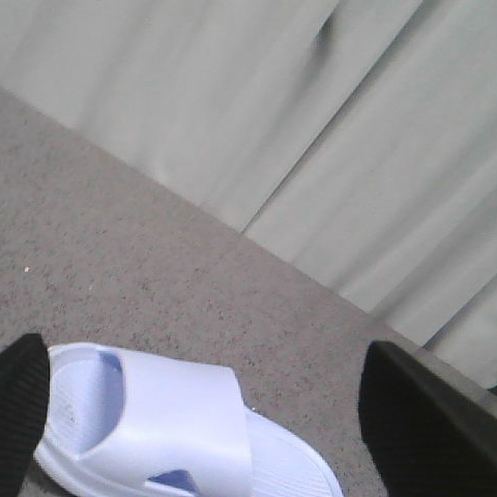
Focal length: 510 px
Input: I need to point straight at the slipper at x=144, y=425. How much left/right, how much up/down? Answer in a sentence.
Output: Lining the jaws up with the slipper at x=144, y=425 requires a translation of 3.3 centimeters to the left and 11.9 centimeters down.
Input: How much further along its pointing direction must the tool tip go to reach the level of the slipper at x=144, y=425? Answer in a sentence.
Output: Measured along the approach axis, the fingertips are short of the slipper at x=144, y=425 by 11.8 centimeters.
